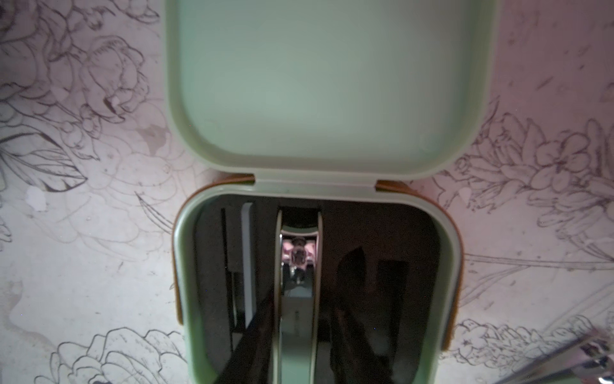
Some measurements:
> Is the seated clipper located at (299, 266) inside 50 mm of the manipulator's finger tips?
Yes
